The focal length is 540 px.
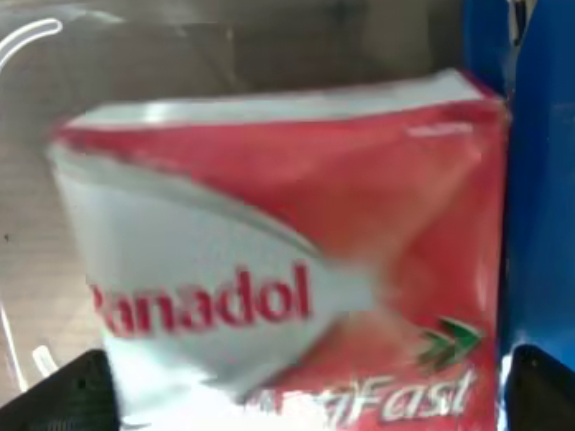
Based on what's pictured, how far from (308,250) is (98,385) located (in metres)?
0.044

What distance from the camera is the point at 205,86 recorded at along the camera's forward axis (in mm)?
114

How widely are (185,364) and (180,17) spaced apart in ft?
0.230

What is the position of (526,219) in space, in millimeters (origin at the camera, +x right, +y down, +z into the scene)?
(40, 1, 89)

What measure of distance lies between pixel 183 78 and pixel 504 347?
84mm

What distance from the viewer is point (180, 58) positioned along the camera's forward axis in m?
0.112

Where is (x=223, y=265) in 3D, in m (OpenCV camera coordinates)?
(-0.009, 0.007, 0.074)

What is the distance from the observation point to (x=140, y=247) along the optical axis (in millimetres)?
74

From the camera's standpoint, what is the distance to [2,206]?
125 millimetres

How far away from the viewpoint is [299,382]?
3.14 inches

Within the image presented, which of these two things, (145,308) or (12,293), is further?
(12,293)

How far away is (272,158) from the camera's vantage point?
0.071 metres

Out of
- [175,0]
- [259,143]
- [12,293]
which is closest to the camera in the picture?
[259,143]

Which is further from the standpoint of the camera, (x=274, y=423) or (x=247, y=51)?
(x=247, y=51)

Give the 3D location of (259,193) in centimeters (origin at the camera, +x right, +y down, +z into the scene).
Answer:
(-0.4, -0.3, 7.2)

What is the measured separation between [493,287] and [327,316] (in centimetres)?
2.5

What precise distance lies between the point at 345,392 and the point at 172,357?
26 mm

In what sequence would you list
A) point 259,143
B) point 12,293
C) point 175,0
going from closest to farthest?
point 259,143 → point 175,0 → point 12,293

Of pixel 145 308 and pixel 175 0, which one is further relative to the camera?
pixel 175 0

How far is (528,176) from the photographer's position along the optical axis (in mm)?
87

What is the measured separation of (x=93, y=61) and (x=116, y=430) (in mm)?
74

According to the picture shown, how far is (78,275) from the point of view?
0.430 ft

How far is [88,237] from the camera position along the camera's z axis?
0.246 feet
